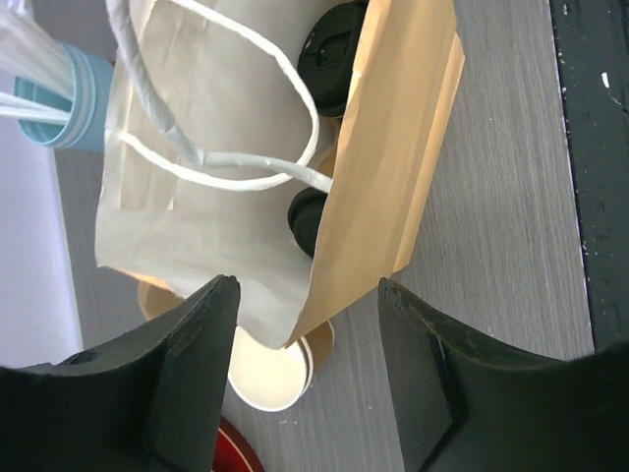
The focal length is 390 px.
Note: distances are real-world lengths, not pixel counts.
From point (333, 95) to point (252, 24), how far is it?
7.4 cm

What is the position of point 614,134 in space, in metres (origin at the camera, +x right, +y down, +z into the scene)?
(0.251, -0.087, 0.320)

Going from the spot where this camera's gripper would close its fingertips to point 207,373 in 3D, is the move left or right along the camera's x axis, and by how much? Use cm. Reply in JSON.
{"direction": "left", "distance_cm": 2.6}

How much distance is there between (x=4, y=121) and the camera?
0.60 m

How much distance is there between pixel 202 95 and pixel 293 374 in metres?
0.24

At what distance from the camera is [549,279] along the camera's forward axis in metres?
0.35

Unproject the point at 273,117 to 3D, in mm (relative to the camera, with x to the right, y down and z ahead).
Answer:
(-33, -96, 306)

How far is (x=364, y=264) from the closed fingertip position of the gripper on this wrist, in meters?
0.09

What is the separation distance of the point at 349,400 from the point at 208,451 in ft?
1.18

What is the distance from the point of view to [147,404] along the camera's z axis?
0.07 meters

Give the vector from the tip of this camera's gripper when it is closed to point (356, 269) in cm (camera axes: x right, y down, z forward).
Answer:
(2.7, 0.0, 7.6)

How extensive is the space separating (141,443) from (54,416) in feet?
0.08

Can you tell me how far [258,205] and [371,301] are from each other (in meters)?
0.19

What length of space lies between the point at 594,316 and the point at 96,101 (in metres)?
0.51

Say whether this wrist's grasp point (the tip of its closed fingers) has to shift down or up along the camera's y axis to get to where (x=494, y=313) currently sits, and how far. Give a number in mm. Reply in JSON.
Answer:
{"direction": "down", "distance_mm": 54}

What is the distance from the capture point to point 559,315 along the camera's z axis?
0.35 m

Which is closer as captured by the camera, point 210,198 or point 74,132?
point 210,198

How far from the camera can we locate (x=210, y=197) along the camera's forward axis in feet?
0.85

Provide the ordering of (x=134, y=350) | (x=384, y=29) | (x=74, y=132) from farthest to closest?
(x=74, y=132) → (x=384, y=29) → (x=134, y=350)

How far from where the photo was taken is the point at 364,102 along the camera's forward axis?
0.520 feet

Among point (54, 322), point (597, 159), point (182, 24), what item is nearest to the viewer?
point (182, 24)

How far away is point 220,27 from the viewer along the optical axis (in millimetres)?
236

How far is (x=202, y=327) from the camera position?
10.1 cm

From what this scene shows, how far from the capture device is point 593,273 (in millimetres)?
334

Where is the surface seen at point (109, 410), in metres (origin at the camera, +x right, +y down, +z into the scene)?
(-0.030, 0.025, 0.056)

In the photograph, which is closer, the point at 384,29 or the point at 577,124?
the point at 384,29

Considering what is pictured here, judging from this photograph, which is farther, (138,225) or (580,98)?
(580,98)
